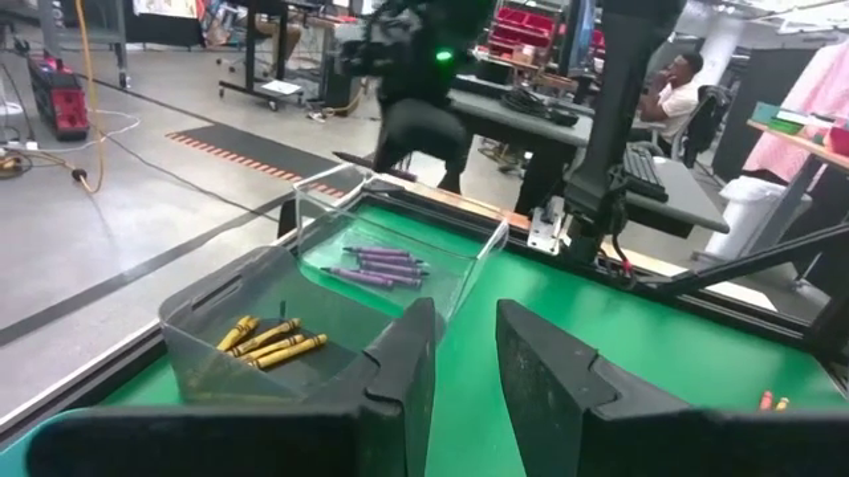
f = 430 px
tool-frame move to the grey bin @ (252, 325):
182 mm to the left / 162 mm down / 266 mm forward
